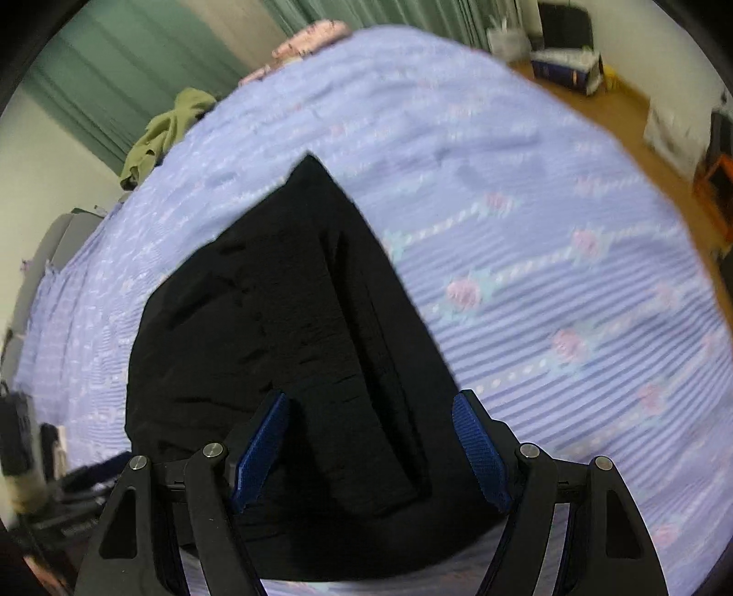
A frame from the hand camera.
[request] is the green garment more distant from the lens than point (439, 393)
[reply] yes
